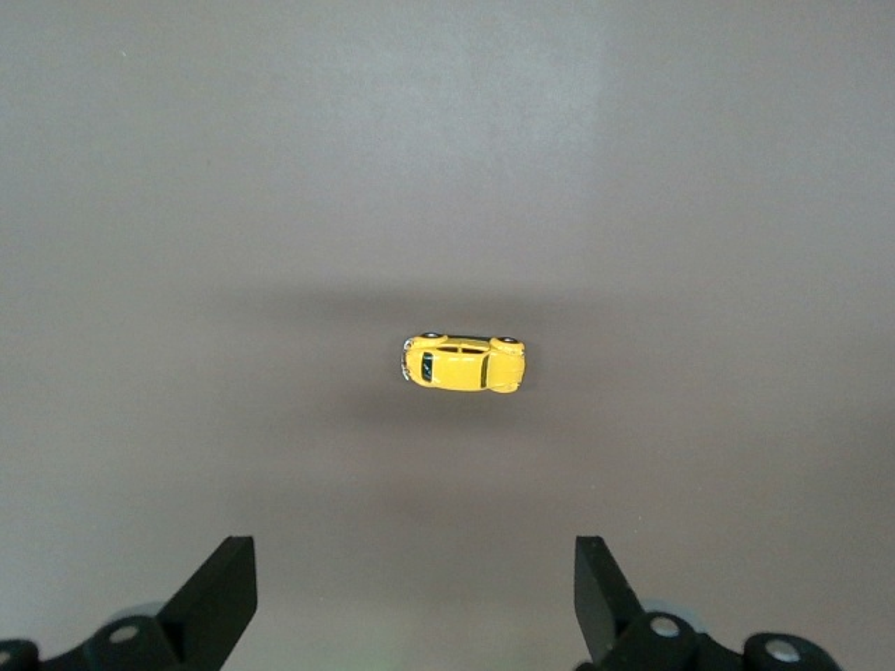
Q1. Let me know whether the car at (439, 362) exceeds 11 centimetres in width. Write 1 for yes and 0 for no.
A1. 0

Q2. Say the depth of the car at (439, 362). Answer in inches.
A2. 18.3 inches.

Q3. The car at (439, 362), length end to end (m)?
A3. 0.108 metres.

